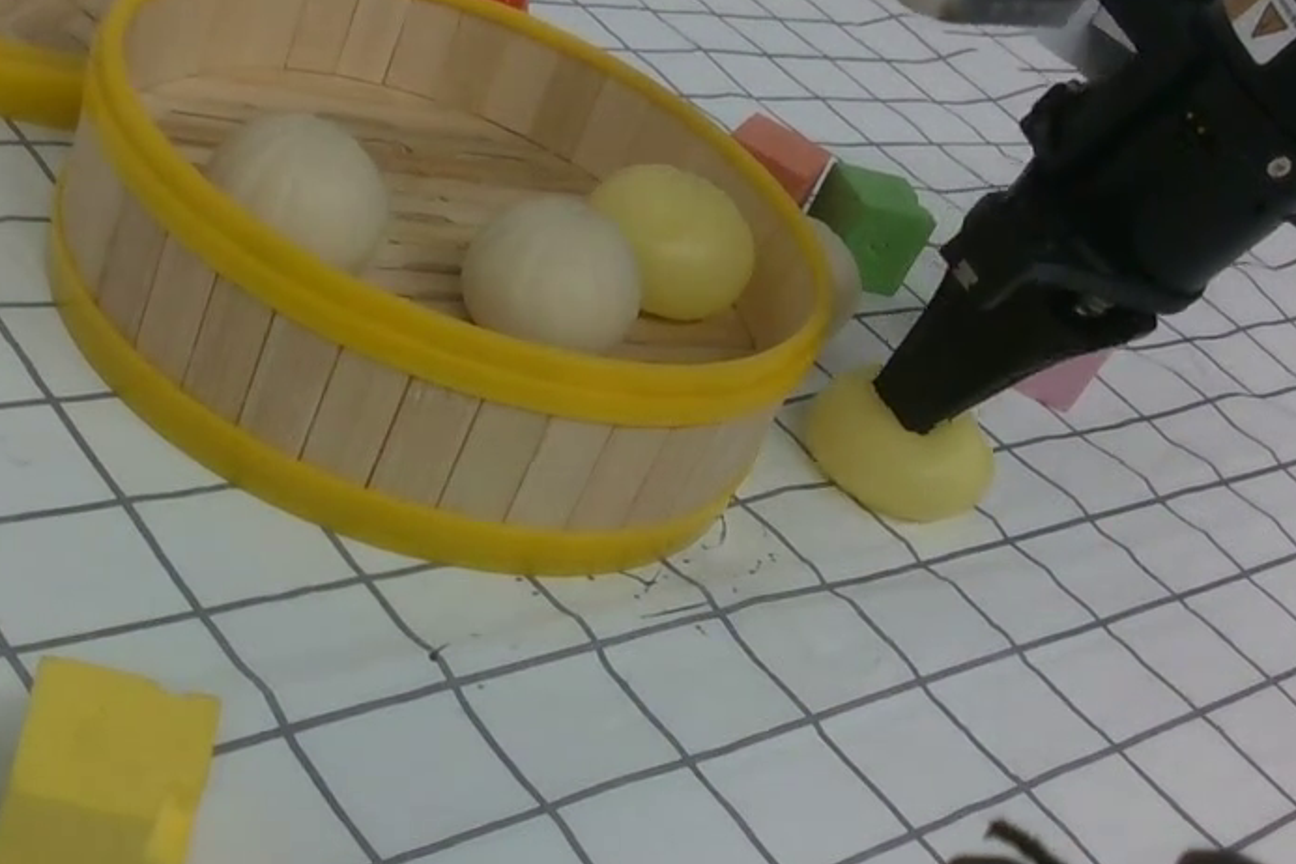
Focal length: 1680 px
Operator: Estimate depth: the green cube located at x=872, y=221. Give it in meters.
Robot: 0.62 m
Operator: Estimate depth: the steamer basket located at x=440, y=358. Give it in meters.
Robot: 0.39 m
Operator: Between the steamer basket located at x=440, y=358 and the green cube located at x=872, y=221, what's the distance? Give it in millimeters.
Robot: 286 mm
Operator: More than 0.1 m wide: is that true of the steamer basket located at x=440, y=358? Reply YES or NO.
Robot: YES
